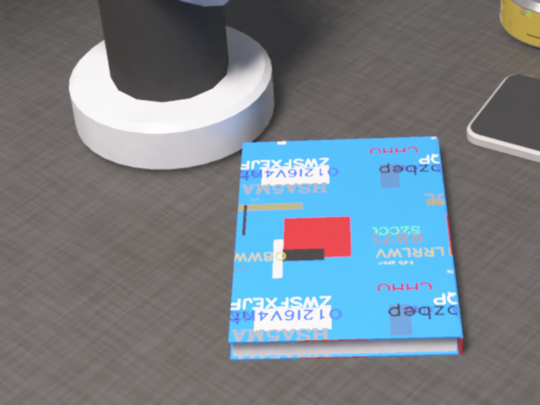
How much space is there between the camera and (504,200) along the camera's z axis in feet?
2.524

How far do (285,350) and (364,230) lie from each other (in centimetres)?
9.4

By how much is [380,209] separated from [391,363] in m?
0.109

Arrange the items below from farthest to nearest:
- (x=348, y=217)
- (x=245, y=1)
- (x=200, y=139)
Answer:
(x=245, y=1), (x=200, y=139), (x=348, y=217)

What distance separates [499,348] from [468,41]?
11.71 inches

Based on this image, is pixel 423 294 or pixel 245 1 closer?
pixel 423 294

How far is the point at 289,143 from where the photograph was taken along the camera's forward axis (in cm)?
80.4

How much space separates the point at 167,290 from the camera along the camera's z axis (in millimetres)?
725

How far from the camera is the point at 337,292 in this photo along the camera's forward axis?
0.696 m

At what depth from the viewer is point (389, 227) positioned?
736 millimetres

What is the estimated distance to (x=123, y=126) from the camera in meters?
0.795

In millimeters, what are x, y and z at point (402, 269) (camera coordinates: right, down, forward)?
(71, 36, 707)

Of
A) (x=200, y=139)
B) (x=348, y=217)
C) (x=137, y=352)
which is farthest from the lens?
(x=200, y=139)

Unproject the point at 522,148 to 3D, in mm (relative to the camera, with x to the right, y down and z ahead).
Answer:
(152, -32, 795)

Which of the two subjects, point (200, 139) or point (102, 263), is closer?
point (102, 263)

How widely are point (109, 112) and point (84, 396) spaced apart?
20.5cm

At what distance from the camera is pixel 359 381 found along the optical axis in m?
0.663

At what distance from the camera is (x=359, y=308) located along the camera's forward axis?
0.686 meters

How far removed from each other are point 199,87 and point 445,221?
0.178 meters

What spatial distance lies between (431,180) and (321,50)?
0.180 m

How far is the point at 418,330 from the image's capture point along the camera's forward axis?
67.0cm

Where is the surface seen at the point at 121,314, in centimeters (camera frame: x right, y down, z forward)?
(-8.0, 6.0, 71.2)
